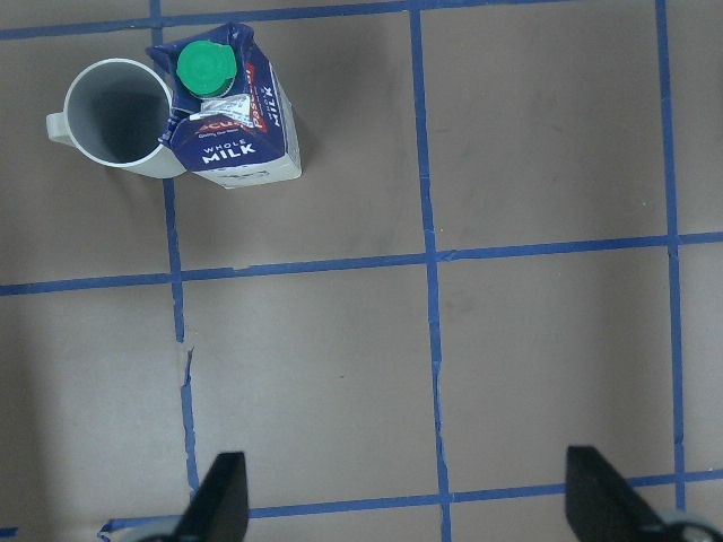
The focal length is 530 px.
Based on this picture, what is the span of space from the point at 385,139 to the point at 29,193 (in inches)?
13.50

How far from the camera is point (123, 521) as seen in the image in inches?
20.39

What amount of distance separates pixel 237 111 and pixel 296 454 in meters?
0.349

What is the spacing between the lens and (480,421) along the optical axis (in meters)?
0.520

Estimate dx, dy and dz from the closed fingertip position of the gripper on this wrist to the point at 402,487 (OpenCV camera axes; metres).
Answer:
(0.027, 0.157, 0.361)

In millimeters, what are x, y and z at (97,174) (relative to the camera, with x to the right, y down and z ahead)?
(-253, -92, 499)

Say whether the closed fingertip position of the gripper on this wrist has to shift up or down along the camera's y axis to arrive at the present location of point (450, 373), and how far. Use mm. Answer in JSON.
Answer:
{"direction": "down", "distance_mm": 43}

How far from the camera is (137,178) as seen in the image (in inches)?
19.69

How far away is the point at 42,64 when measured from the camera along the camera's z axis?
1.618 ft

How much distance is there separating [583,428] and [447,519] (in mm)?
163

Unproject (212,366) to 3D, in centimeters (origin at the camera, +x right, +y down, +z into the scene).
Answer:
(-14.7, 9.3, 51.1)

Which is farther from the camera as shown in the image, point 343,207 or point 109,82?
point 343,207

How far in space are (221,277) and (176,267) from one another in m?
0.044

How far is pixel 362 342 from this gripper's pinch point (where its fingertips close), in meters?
0.353

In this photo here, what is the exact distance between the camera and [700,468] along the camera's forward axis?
1.731ft

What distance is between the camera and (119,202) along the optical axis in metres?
0.501

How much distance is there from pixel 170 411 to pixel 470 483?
11.99 inches

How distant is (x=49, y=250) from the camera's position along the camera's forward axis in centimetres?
50.2

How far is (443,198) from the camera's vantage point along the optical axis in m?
0.506

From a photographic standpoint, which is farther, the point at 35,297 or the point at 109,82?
the point at 35,297

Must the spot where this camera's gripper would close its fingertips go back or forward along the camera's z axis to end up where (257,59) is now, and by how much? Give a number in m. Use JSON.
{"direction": "forward", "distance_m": 0.178}

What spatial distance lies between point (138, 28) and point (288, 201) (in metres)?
0.214

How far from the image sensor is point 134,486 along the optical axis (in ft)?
1.694

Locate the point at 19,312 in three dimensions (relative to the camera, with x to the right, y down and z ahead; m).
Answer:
(-0.332, 0.040, 0.505)
